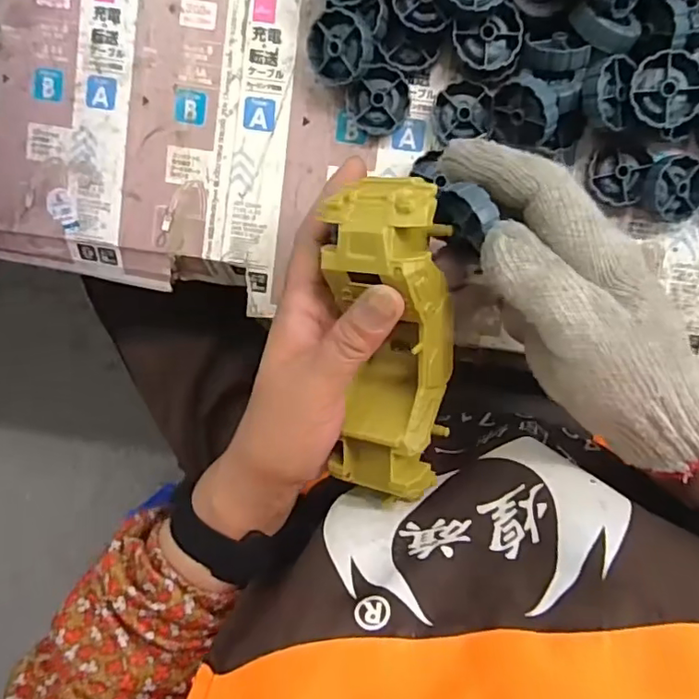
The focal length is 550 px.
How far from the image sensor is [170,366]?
49.3cm

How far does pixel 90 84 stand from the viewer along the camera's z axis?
1.191ft

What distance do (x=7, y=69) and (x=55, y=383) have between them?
1.048 meters

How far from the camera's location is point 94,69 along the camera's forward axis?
361mm

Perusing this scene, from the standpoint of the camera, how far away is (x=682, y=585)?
22.3 centimetres

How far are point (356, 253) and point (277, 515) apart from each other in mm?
152

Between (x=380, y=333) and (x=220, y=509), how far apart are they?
0.408ft

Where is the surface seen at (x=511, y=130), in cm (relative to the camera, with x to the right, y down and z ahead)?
(9.7, -13.1, 31.6)

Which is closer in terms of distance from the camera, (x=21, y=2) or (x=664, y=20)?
(x=664, y=20)

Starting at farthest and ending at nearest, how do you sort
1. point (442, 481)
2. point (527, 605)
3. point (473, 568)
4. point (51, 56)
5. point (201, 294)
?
point (201, 294) > point (51, 56) > point (442, 481) > point (473, 568) > point (527, 605)

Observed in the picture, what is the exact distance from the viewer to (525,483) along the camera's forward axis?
29.0 centimetres

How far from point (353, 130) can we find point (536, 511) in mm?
249

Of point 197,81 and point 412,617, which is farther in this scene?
point 197,81

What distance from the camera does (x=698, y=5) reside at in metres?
0.290

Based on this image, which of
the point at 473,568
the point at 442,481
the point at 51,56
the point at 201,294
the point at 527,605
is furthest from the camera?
the point at 201,294

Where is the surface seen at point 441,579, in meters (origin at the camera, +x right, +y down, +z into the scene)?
(0.045, 0.109, 0.263)

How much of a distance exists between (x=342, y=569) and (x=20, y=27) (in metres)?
0.388

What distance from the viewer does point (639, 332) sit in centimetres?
22.4

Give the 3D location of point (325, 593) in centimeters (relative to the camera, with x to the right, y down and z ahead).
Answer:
(-1.0, 11.4, 26.4)

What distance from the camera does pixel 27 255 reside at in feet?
1.341

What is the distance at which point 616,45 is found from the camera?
0.950 ft

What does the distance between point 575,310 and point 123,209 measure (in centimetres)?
29.7

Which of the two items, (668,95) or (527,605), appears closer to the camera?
(527,605)
